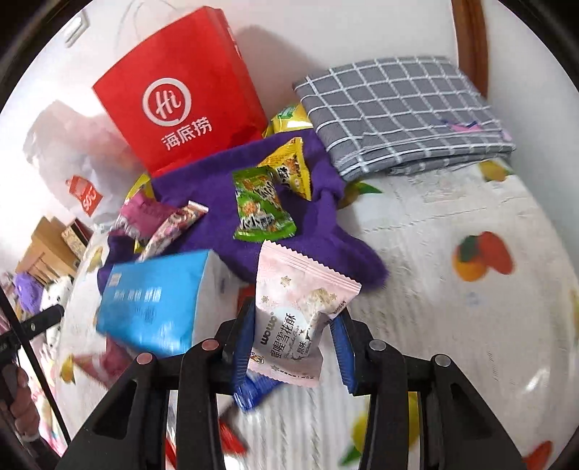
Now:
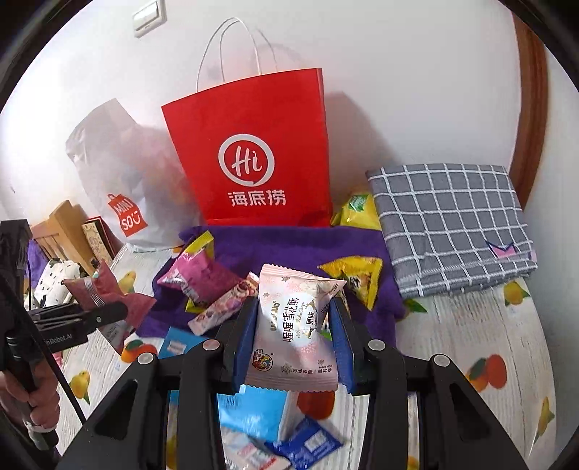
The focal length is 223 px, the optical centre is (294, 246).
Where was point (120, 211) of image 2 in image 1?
[79, 194]
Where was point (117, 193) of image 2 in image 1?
[71, 176]
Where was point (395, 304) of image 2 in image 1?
[330, 181]
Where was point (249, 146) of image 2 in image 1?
[165, 88]
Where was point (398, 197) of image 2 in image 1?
[326, 96]
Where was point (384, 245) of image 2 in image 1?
[316, 137]
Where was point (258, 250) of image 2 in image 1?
[200, 186]
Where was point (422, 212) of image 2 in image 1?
[356, 102]
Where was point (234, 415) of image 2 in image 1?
[152, 329]
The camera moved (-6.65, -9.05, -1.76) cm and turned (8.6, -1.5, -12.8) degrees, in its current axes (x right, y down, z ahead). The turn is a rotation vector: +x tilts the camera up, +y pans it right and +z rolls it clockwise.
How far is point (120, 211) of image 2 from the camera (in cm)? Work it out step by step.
Match in image 1: (79, 194)
Lens distortion: too large to triangulate
Estimated depth ≈ 35.0 cm
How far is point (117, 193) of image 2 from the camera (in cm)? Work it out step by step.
Match in image 1: (71, 176)
Lens distortion: too large to triangulate
Estimated depth ≈ 30.0 cm
